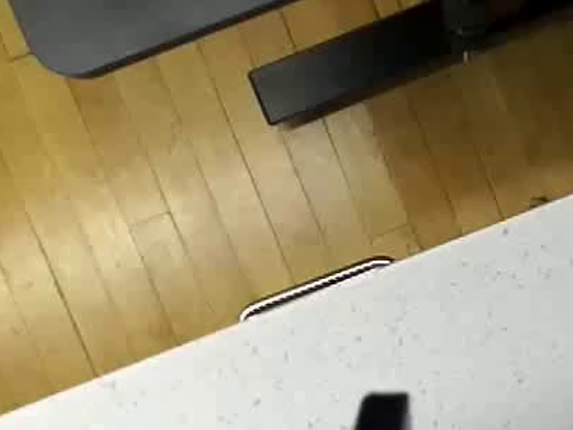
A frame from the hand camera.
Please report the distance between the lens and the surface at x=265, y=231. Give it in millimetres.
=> approx. 1393 millimetres
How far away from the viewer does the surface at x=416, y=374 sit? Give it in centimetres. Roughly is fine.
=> approx. 51 centimetres
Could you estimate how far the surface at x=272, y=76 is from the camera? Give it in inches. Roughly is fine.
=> approx. 52 inches
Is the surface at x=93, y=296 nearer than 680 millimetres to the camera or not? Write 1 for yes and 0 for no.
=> 0
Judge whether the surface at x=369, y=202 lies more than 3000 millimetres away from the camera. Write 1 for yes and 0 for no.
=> 0
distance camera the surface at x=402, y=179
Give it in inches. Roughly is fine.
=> approx. 54 inches
